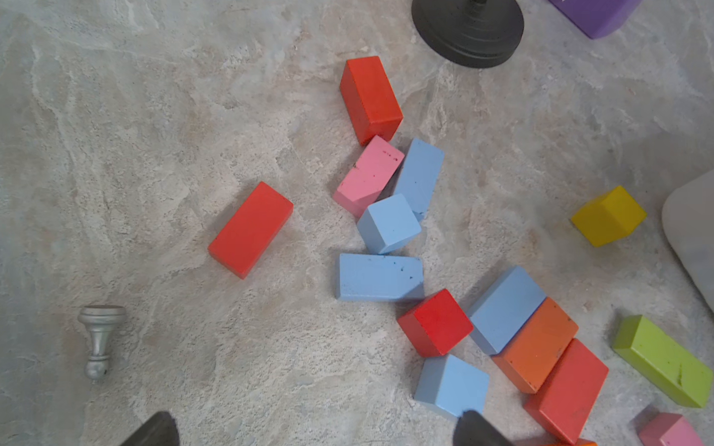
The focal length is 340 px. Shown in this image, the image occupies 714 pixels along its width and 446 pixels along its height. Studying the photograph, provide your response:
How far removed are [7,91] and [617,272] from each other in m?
0.489

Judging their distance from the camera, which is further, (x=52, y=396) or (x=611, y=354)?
(x=611, y=354)

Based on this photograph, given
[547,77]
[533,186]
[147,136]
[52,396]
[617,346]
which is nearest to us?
[52,396]

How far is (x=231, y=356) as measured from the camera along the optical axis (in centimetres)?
20.1

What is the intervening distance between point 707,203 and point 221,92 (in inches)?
15.04

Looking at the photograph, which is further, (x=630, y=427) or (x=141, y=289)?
(x=630, y=427)

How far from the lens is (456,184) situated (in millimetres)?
289

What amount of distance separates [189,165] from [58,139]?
93 millimetres

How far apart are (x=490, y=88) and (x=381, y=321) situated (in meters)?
0.235

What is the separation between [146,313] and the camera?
0.197 m

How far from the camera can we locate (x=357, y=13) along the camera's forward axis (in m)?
0.332

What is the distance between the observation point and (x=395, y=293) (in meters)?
0.227

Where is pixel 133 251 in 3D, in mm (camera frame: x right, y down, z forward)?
(-148, 18, 207)

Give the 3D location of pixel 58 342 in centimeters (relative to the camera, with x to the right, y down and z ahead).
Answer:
(-17.7, 6.6, 17.9)

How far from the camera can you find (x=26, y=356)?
17.2 centimetres

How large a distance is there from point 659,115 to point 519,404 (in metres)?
0.320

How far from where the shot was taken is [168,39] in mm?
270

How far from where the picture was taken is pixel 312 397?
0.675 feet

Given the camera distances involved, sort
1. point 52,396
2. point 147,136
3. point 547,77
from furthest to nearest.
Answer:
1. point 547,77
2. point 147,136
3. point 52,396

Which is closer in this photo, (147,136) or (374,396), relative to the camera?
(374,396)

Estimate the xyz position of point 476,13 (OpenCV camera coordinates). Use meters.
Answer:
(0.111, -0.187, 0.342)

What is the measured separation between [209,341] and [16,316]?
0.373 feet

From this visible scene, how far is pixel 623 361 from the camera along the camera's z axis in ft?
0.893
